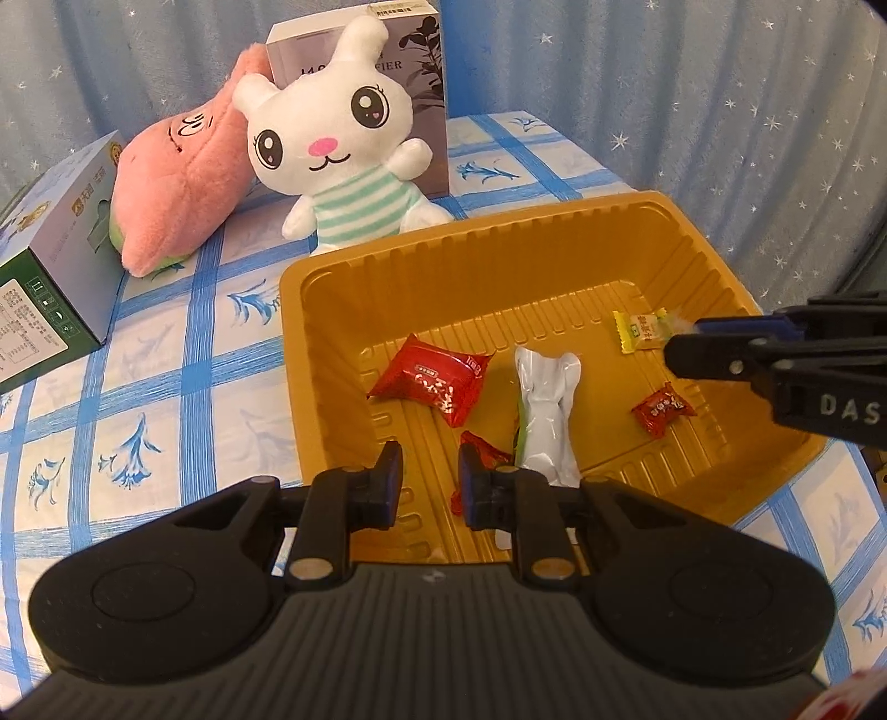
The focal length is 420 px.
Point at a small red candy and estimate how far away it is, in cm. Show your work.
Location: (432, 376)
Edge pixels: (391, 362), (479, 394)
Span in the image = sqrt((479 - 391)^2 + (394 - 362)^2) = 94 px
True span ≈ 5.4 cm
Depth = focal length * true span / span in the image = 420 * 5.4 / 94 = 24.1 cm
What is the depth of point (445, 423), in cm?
24.2
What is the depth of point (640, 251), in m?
0.277
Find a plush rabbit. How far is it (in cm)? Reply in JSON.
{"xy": [327, 138], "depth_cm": 23.6}
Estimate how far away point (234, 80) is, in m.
0.260
